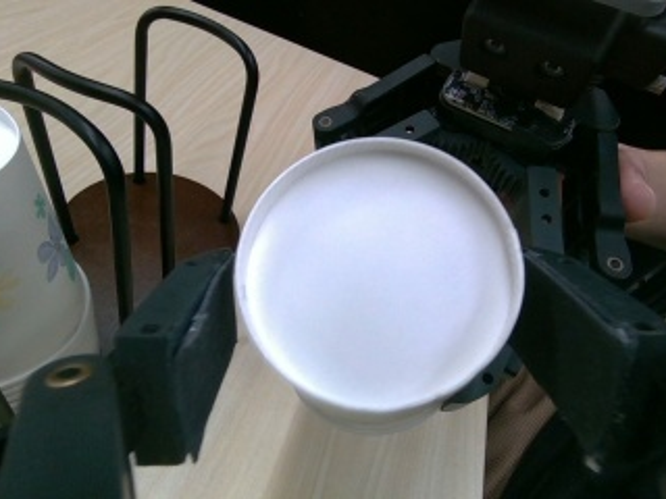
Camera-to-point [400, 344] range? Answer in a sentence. The z-distance from the camera to point [400, 344] is 0.082 metres.
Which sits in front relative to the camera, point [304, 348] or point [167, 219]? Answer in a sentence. When point [304, 348] and point [167, 219] are compared by distance to the camera, the closer is point [304, 348].
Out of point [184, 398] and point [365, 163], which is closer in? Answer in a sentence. From the camera's viewpoint, the closer of point [184, 398] and point [365, 163] is point [184, 398].
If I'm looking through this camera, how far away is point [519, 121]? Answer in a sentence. Point [519, 121] has a depth from the camera of 0.160 metres.
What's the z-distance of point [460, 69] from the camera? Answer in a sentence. The distance between the lens and point [460, 69] is 0.174 metres.
